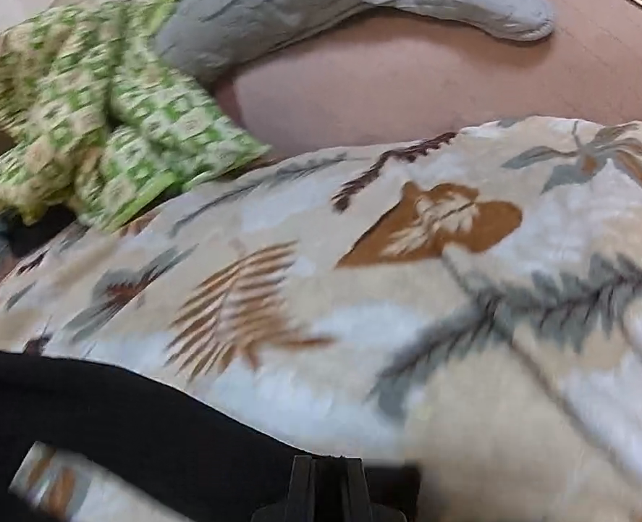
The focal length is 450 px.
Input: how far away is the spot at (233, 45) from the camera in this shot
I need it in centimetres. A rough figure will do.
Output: Roughly 58 centimetres.
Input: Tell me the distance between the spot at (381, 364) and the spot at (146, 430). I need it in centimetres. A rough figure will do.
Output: ~14 centimetres
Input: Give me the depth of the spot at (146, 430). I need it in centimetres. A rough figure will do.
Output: Depth: 22 centimetres.
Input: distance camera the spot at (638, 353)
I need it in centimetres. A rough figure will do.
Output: Around 18 centimetres.
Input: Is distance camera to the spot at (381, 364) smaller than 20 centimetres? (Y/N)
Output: N.
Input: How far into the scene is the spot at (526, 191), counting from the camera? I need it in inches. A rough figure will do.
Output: Looks like 13 inches.
